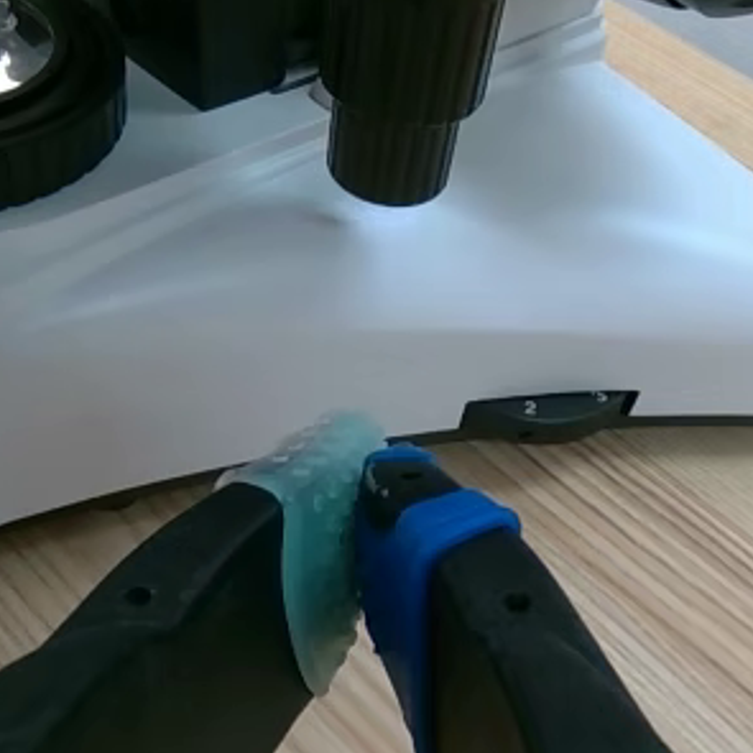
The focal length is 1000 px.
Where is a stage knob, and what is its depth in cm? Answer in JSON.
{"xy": [394, 52], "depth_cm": 14.6}
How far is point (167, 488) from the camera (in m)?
0.220
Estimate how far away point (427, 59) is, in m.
0.147
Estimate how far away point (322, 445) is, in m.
0.119
